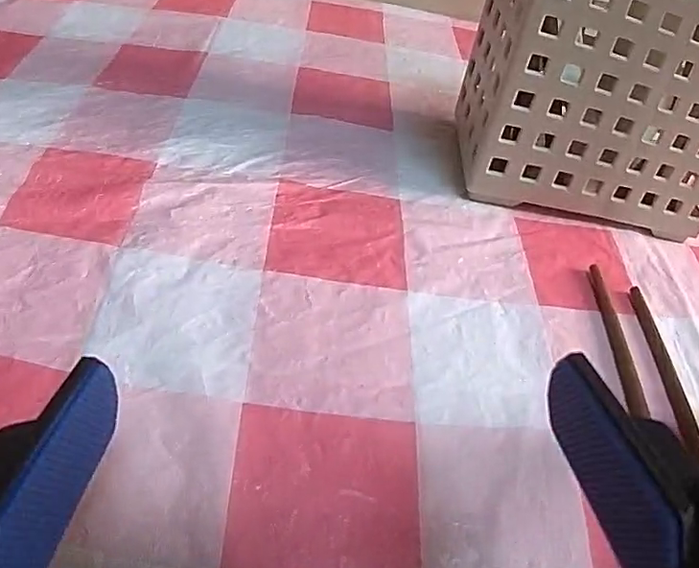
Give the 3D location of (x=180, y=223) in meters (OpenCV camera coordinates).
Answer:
(-0.068, -0.024, 0.232)

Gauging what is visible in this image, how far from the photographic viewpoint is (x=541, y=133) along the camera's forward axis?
24.8cm

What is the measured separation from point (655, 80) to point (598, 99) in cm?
2.8

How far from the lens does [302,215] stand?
0.819 ft

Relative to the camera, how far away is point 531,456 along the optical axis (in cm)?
18.9

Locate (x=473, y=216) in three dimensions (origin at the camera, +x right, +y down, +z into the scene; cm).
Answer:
(5.8, -3.1, 27.1)

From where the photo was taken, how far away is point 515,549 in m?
0.165

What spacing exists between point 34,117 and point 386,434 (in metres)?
0.227

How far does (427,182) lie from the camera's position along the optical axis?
0.283 metres

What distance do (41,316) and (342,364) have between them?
0.107m

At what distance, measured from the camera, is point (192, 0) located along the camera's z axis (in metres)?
0.386

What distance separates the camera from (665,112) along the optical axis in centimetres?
23.3

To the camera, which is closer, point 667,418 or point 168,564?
point 168,564

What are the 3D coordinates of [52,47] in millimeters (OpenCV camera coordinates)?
(-184, -141, 311)

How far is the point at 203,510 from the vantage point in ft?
0.517

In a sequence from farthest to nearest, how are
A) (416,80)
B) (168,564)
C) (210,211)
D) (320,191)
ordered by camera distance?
(416,80)
(320,191)
(210,211)
(168,564)

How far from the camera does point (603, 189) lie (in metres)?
0.267

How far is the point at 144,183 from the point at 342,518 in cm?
16.2

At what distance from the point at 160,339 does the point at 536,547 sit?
0.459ft

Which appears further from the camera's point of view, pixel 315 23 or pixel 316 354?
pixel 315 23

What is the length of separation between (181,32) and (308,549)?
1.050ft

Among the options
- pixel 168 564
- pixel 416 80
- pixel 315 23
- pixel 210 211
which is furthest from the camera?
pixel 315 23

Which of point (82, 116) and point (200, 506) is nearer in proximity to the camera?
point (200, 506)
